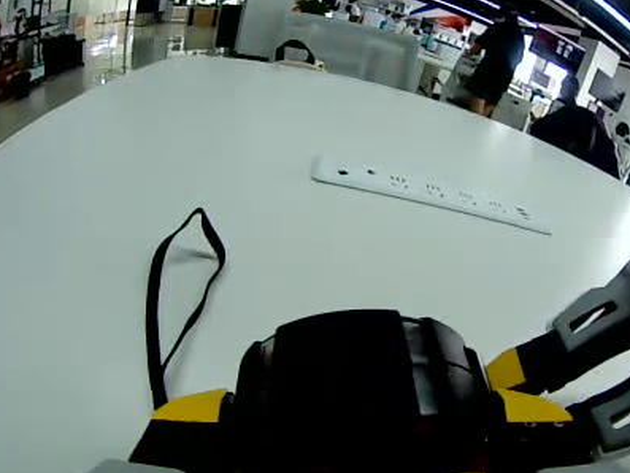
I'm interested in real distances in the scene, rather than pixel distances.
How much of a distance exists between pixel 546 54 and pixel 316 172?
358.0cm

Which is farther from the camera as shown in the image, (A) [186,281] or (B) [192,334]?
(A) [186,281]

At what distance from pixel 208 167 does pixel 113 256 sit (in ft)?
0.453

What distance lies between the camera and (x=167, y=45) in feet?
13.822

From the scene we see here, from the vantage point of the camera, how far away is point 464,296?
225mm

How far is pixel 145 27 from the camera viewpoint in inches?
176.05

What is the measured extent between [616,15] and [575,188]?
480.5cm

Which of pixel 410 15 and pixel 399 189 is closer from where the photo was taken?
pixel 399 189

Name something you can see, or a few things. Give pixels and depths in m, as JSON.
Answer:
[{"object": "black tape measure", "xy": [346, 388], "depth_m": 0.074}]

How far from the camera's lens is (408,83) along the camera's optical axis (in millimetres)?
888

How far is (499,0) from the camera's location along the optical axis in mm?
4380

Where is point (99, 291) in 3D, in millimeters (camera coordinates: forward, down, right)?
(175, 33, -136)

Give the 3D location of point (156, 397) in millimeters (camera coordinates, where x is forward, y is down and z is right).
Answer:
(131, 73, -77)

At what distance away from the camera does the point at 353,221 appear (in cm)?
27.7

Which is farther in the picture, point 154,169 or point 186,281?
point 154,169

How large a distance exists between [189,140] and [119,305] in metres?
0.231

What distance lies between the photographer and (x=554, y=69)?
2.533 metres

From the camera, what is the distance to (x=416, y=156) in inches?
16.80
